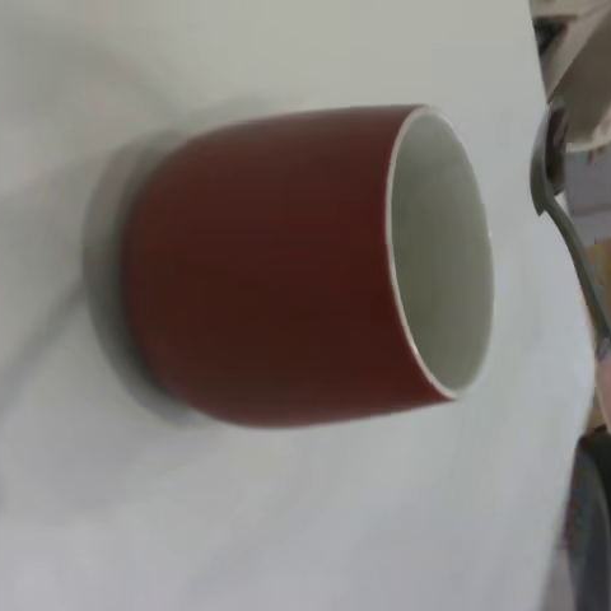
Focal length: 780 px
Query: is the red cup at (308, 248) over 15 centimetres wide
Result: no
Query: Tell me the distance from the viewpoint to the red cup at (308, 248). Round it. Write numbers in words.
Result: nineteen centimetres
